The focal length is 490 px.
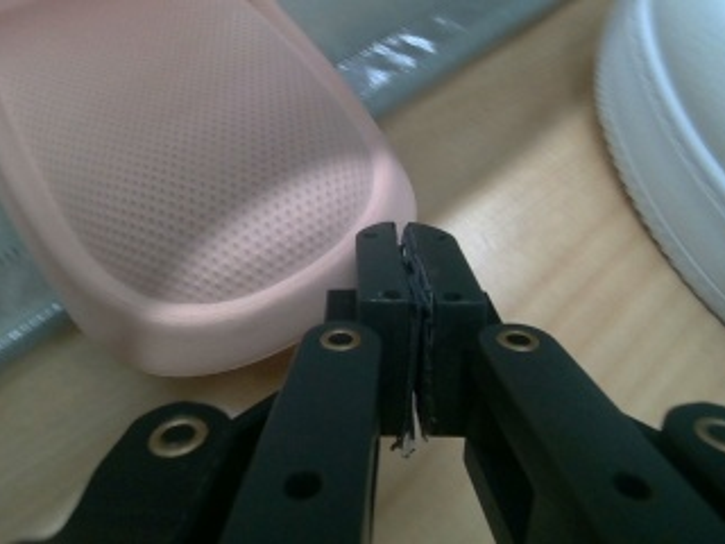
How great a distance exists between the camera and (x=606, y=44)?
170 mm

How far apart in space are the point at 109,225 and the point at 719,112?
163 millimetres

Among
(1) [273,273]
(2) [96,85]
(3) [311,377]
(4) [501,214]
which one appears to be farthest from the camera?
(4) [501,214]

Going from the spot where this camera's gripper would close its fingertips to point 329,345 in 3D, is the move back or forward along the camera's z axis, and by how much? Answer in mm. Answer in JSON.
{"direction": "back", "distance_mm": 33}

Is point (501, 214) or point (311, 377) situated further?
point (501, 214)

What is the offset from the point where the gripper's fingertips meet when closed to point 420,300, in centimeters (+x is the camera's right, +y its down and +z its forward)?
(0.4, 1.0, -2.1)

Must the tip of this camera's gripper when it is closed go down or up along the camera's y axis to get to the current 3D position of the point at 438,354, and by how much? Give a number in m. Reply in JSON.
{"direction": "down", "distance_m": 0.018}

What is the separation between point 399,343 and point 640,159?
121mm

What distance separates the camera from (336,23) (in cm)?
18.7

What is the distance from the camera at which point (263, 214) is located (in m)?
0.122

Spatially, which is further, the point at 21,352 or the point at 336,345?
the point at 21,352

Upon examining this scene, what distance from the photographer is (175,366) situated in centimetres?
11.8

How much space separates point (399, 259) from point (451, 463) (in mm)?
62

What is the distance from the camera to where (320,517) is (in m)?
0.047

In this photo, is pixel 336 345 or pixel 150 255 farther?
pixel 150 255

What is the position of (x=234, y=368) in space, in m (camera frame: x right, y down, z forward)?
(-0.029, 0.022, 0.112)

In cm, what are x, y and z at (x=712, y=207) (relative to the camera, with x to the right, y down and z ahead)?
(9.9, -1.8, 13.6)

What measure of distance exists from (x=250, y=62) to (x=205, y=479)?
12.6cm

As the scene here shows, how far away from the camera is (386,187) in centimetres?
12.3

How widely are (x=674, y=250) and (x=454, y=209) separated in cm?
6.9

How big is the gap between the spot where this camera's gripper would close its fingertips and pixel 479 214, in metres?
0.060

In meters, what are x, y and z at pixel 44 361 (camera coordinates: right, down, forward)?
(-0.084, 0.024, 0.130)

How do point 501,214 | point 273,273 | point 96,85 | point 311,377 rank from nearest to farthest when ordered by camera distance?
point 311,377 < point 273,273 < point 96,85 < point 501,214

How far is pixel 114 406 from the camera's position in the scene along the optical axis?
0.414 ft

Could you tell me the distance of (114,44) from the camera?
0.145m

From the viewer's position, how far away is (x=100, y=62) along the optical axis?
141mm

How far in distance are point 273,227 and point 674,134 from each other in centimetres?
12.1
